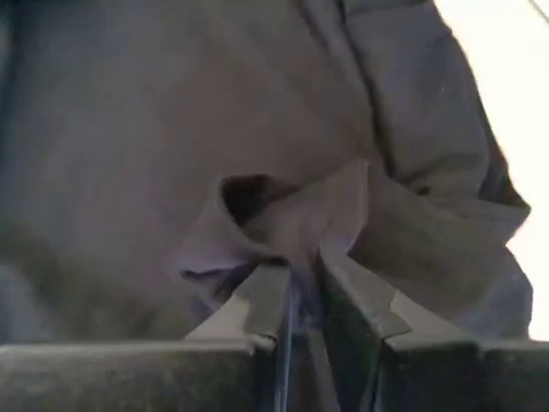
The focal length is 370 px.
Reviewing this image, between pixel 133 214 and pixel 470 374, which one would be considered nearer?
pixel 470 374

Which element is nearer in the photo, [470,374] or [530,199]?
[470,374]

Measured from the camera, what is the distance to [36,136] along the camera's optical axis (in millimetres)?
185

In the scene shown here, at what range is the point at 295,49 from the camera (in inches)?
7.57

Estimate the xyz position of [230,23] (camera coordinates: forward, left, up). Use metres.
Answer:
(0.196, 0.023, 0.097)

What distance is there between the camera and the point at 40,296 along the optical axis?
160mm

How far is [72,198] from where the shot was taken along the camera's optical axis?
17.6cm

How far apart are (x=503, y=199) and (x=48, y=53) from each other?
242 mm

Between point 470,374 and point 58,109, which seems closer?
point 470,374

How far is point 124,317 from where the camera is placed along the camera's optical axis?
15.7cm

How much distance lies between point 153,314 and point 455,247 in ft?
0.425

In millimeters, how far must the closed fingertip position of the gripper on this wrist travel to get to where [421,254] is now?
68

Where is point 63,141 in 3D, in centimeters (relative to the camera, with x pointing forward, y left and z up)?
(18.4, 10.7, 3.3)

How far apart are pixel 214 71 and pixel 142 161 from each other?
0.059 m

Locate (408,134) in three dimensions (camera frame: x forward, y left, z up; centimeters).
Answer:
(17.2, -6.2, 3.3)

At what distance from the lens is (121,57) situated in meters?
0.194

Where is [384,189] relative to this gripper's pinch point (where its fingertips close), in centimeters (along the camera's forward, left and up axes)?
(5.0, -3.9, 2.6)

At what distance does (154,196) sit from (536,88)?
0.226m

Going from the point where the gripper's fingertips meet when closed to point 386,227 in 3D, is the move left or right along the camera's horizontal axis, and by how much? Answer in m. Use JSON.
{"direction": "right", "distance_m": 0.038}

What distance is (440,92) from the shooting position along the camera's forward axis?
0.177 meters

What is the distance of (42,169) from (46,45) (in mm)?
72

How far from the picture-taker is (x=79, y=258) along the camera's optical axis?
16.7 cm

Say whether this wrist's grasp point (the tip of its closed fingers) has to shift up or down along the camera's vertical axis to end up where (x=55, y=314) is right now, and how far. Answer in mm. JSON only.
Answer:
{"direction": "down", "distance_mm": 28}

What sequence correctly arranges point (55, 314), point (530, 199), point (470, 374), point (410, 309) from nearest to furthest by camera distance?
point (470, 374), point (410, 309), point (55, 314), point (530, 199)

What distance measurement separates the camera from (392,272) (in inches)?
5.97

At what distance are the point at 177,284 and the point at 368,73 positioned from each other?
0.134 metres

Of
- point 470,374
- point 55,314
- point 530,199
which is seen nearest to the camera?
point 470,374
